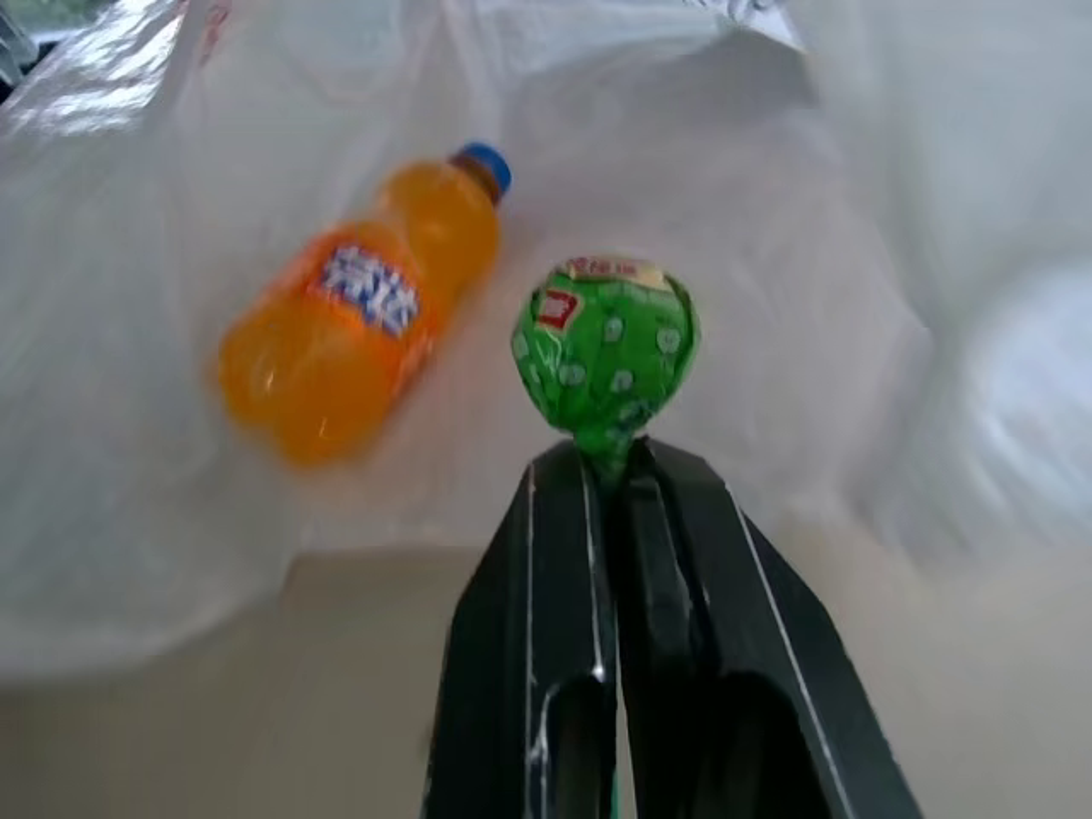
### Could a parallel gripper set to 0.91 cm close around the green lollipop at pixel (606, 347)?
No.

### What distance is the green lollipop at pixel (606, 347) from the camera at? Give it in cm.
I'd estimate 8.2 cm.

